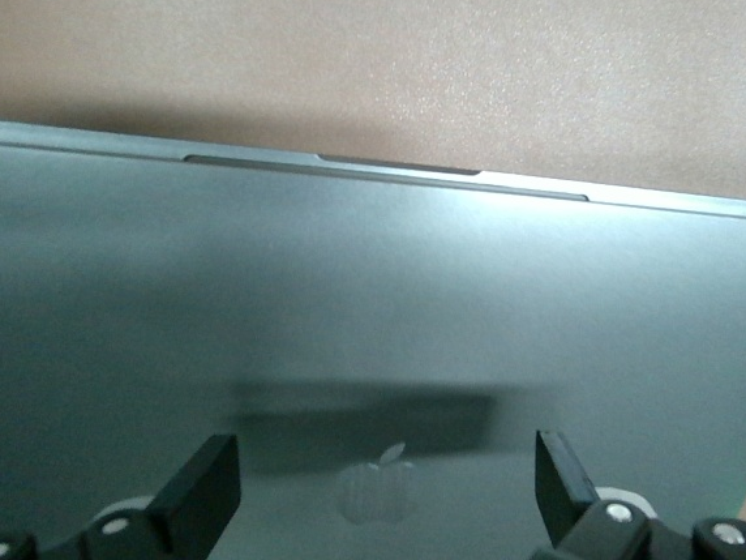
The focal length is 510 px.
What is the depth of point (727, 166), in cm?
19.0
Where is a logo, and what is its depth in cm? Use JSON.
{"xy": [381, 488], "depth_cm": 18.5}
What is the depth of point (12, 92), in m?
0.151
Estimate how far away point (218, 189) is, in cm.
14.7
